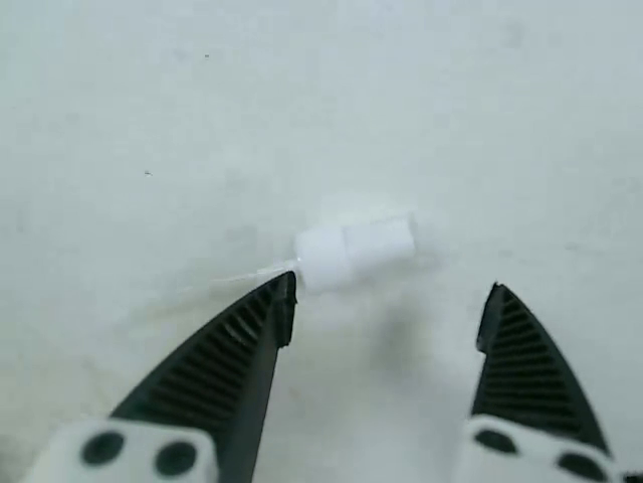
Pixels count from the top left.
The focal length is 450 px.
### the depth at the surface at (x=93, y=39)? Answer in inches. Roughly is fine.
I'd say 7 in.

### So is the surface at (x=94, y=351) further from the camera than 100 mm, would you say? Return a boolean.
true

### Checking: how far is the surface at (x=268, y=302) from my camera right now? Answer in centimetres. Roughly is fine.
That's 12 cm.

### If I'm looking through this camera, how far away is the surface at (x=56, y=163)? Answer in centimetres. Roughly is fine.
The surface at (x=56, y=163) sits about 19 cm away.

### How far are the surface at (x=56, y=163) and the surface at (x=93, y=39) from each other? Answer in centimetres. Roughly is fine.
Best guess: 5 cm.

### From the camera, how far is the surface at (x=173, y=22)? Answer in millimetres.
The surface at (x=173, y=22) sits about 167 mm away.

